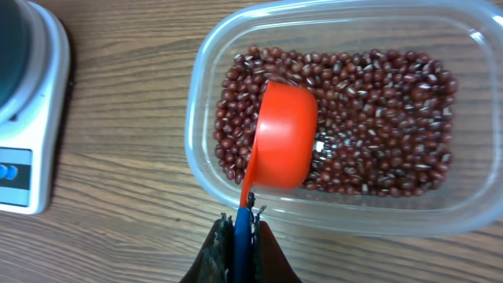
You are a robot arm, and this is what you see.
how far r the fingers from the bowl at 451,28

Around 19.6 cm

How deep is the orange scoop at 280,160 relative to the fingertips, in the gripper's pointing direction?

Around 4.0 cm

So is the orange scoop at 280,160 left of the fingers, or right of them?

Right

